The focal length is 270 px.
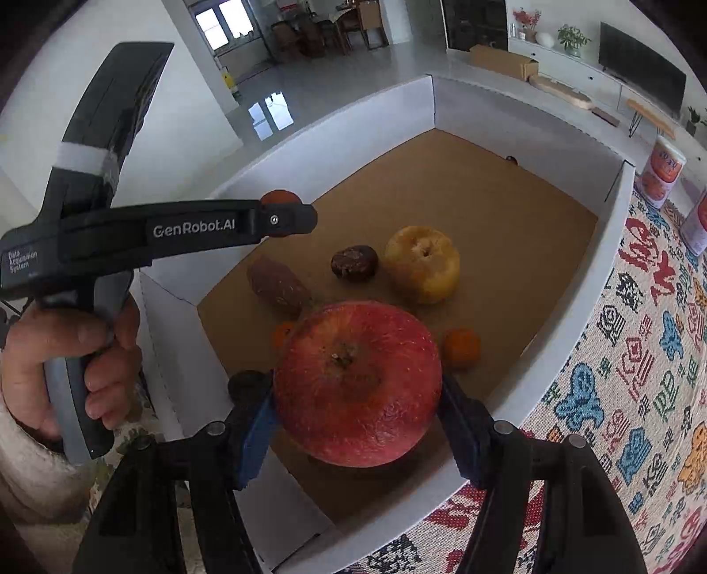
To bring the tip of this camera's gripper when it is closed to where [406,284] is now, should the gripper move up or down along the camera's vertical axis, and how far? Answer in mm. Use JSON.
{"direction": "up", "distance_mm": 52}

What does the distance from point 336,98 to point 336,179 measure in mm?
2037

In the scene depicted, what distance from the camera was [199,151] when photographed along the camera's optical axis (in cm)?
138.0

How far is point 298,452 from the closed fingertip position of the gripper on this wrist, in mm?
123

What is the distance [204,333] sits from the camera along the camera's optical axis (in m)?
0.267

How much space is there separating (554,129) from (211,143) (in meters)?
1.905

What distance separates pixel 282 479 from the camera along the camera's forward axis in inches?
6.98

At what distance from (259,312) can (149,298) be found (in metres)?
0.115

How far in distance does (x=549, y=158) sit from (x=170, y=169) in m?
1.947

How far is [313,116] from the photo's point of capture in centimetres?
161.1

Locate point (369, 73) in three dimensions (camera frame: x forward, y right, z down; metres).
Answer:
(1.918, 0.122, -2.225)

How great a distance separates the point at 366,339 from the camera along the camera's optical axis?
0.102 meters

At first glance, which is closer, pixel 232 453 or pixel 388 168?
pixel 232 453

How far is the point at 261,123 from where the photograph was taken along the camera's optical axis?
1.776 meters

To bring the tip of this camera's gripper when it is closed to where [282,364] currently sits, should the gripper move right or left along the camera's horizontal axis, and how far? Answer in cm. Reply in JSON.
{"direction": "left", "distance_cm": 3.1}

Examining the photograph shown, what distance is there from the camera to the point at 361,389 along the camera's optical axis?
0.092 m

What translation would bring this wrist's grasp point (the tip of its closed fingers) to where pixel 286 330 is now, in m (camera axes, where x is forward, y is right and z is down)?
(0.095, -0.061, -0.015)

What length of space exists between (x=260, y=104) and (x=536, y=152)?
9.312ft

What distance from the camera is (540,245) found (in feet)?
0.766

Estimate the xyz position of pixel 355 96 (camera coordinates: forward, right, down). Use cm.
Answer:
(166.5, -1.2, -161.8)

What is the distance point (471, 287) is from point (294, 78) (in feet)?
11.376

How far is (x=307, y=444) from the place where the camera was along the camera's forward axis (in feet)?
0.308

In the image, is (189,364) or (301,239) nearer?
(189,364)

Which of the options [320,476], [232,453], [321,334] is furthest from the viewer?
[320,476]

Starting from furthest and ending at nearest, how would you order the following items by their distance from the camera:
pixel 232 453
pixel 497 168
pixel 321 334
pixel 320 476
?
pixel 497 168, pixel 320 476, pixel 321 334, pixel 232 453

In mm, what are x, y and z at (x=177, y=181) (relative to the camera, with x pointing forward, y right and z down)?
(1418, -1215, -832)
